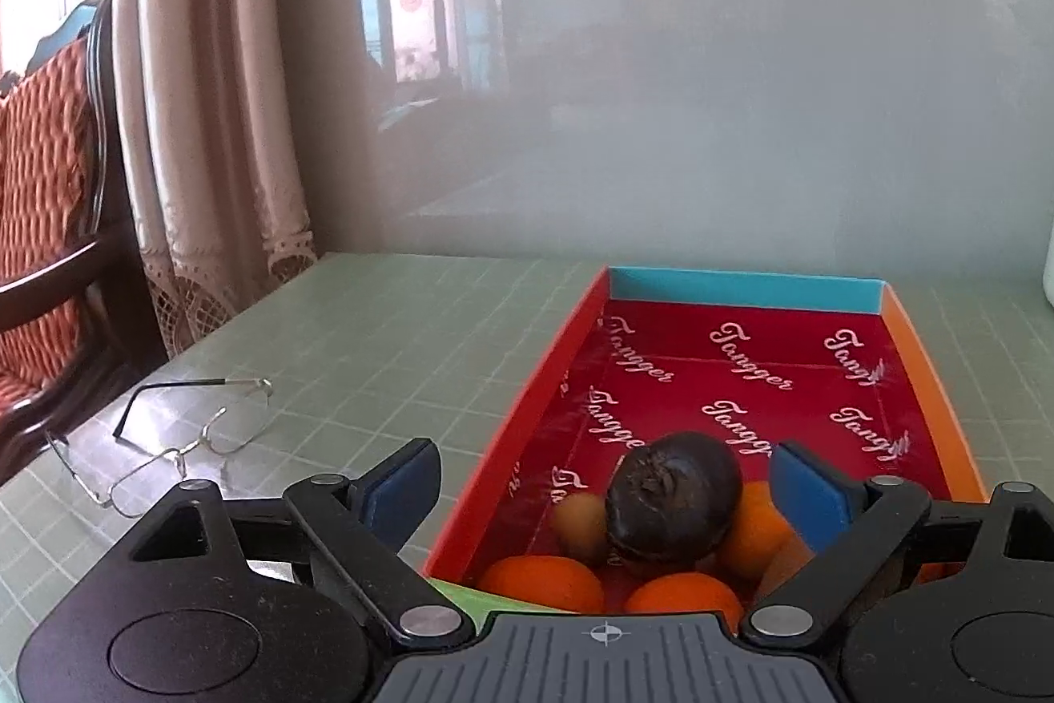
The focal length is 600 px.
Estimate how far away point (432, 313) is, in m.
0.444
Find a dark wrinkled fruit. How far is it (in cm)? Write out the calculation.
Position in the image: (676, 490)
Opposite edges: (607, 490), (736, 503)
Span in the image = sqrt((736 - 607)^2 + (503 - 490)^2) = 130 px
Actual span ≈ 4.3 cm
Depth = focal length * actual span / span in the image = 600 * 4.3 / 130 = 19.8 cm
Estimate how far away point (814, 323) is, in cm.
33.9
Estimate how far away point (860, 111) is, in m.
0.455
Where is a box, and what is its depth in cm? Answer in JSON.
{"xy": [756, 363], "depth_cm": 35.3}
